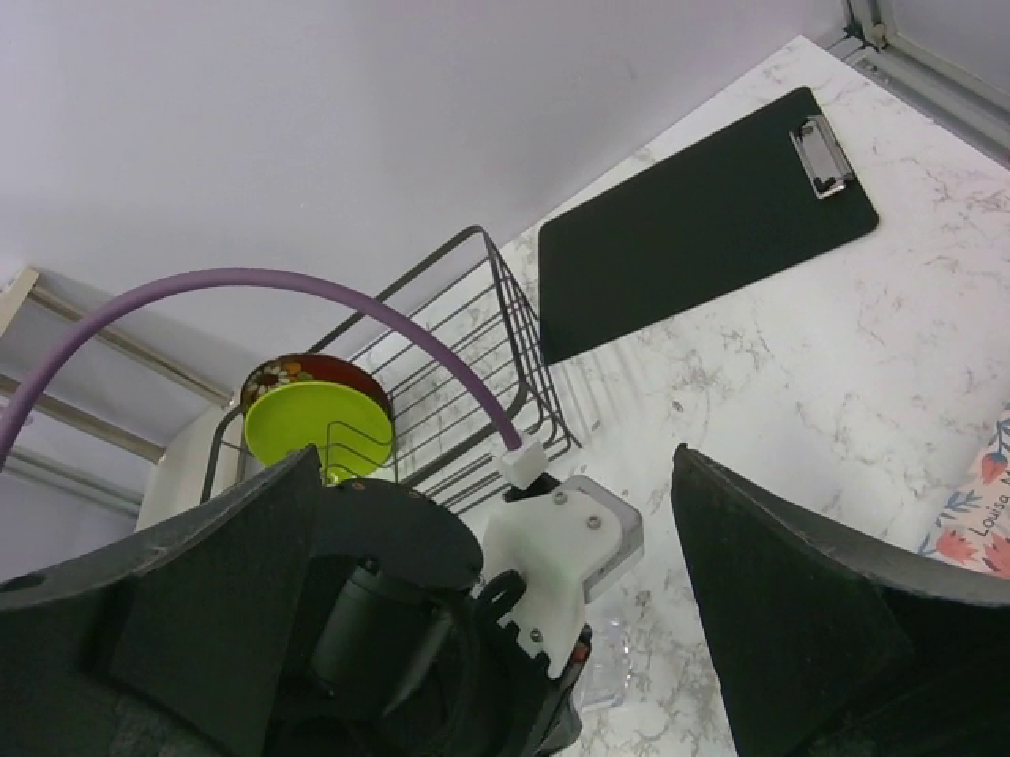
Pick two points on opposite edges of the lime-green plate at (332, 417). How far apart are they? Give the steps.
True size ≈ 15.0 cm
Edge pixels: (249, 410), (392, 447)
Apparent size = √((392 − 249)² + (447 − 410)²) = 148 px
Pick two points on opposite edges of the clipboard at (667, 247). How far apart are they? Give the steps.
True size ≈ 30.8 cm
Edge pixels: (539, 315), (844, 154)
Apparent size = √((844 − 539)² + (315 − 154)²) = 345 px
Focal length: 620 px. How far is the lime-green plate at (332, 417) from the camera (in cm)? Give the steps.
Distance from the camera = focal length × true size / apparent size = 620 × 15.0 / 148 = 62.8 cm
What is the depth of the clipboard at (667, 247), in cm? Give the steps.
Distance from the camera = focal length × true size / apparent size = 620 × 30.8 / 345 = 55.4 cm
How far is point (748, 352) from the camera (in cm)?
47.7
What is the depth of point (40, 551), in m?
0.869
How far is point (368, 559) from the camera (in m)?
0.177
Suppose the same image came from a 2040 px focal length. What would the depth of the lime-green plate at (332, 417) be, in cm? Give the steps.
Distance from the camera = focal length × true size / apparent size = 2040 × 15.0 / 148 = 206.8 cm
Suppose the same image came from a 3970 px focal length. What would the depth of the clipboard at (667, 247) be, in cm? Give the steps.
Distance from the camera = focal length × true size / apparent size = 3970 × 30.8 / 345 = 354.4 cm
